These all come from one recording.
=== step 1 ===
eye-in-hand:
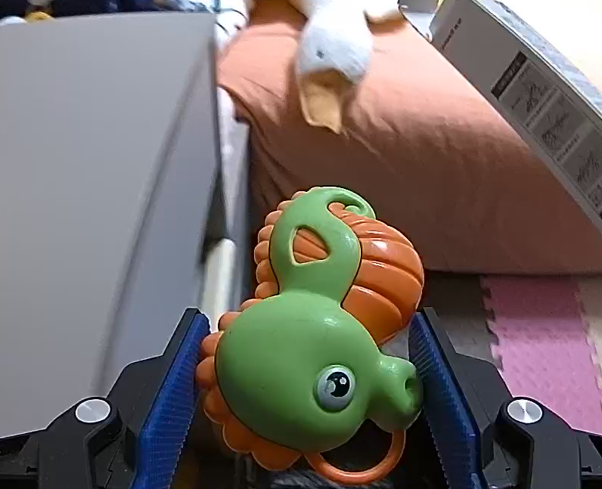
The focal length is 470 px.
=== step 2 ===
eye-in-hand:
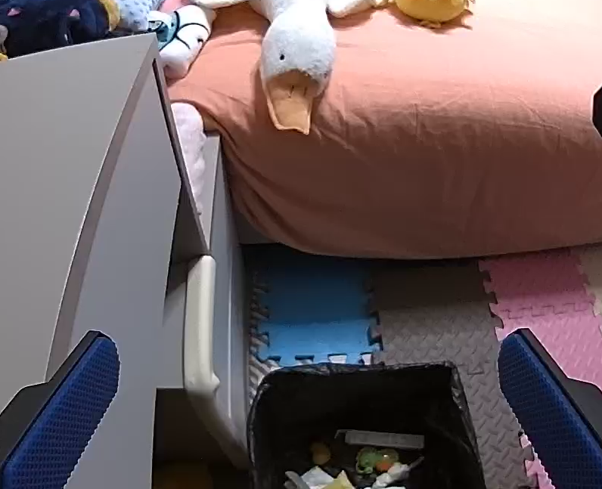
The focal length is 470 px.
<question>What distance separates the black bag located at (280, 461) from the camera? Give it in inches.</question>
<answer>31.2</answer>
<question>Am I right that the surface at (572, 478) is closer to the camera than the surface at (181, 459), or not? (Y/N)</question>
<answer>Y</answer>
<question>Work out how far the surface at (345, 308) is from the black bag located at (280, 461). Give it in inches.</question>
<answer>15.7</answer>
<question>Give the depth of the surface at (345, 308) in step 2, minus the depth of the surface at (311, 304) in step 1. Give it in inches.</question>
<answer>38.1</answer>
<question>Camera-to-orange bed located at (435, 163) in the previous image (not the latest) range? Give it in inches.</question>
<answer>33.7</answer>
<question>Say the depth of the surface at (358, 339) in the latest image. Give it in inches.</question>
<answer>40.3</answer>
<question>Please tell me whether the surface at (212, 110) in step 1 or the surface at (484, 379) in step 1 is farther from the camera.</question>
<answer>surface at (212, 110) in step 1</answer>
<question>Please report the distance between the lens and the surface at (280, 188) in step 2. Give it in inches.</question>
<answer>35.0</answer>
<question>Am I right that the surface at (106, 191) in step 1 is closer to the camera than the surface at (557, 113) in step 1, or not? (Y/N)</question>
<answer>N</answer>
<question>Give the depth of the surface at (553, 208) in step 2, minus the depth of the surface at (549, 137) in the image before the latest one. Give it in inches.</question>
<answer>33.5</answer>
